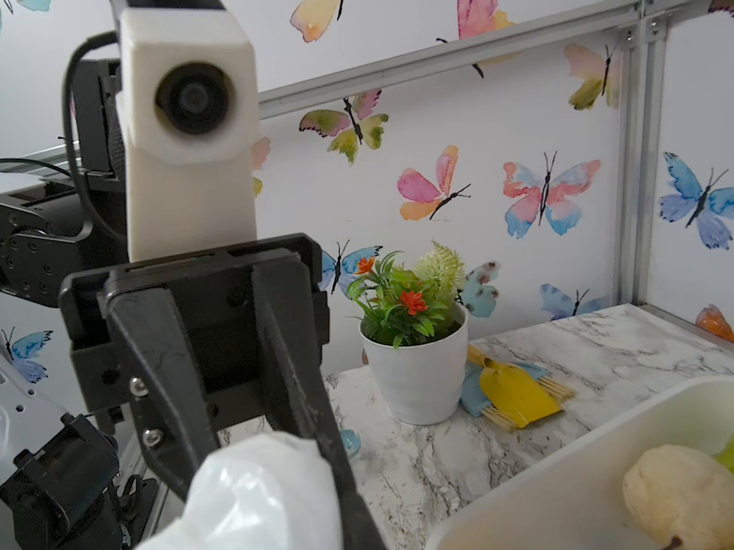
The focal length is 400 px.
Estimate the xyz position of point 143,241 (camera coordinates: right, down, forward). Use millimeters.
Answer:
(-78, -11, 128)

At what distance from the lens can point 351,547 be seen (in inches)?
2.89

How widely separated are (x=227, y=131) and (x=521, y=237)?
2.145 ft

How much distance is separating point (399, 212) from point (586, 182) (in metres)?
0.285

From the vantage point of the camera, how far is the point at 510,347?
624mm

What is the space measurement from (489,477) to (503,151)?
435 mm

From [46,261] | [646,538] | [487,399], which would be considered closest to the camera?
[46,261]

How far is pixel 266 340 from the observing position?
118 mm

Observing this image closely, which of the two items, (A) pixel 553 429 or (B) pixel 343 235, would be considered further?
(B) pixel 343 235

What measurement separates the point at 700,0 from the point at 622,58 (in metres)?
0.089

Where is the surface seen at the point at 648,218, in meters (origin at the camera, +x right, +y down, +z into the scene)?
(0.409, -0.076, 0.681)

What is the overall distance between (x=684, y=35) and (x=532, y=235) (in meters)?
0.276

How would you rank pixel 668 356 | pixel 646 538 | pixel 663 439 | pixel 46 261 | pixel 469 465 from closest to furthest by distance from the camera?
pixel 46 261, pixel 646 538, pixel 663 439, pixel 469 465, pixel 668 356

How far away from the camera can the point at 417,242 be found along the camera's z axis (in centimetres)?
66.4

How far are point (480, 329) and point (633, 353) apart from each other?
21.2 cm

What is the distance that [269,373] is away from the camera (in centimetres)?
12.2

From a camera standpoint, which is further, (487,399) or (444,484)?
(487,399)

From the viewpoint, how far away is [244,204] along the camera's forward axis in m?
0.140

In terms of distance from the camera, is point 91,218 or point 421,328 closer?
point 91,218

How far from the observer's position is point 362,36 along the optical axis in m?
0.569

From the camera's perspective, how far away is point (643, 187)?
670 millimetres

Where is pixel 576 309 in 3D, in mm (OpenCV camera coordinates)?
(343, 58, 743)

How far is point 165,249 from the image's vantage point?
134mm
